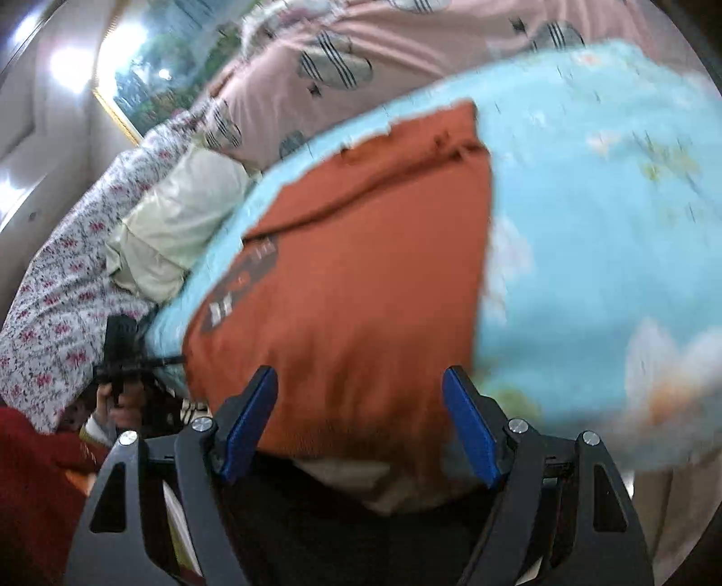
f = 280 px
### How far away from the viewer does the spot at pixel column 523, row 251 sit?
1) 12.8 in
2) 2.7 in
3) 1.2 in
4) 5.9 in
4)

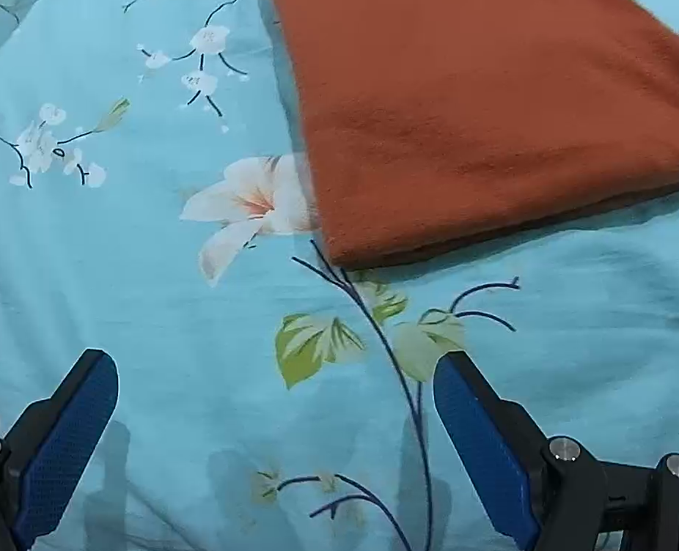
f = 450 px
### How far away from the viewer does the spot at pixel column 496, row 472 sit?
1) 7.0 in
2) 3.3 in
2)

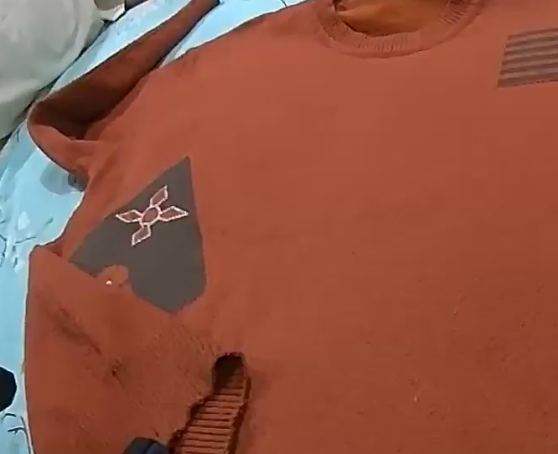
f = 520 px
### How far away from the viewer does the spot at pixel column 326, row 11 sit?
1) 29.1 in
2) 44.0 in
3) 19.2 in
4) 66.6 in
3)

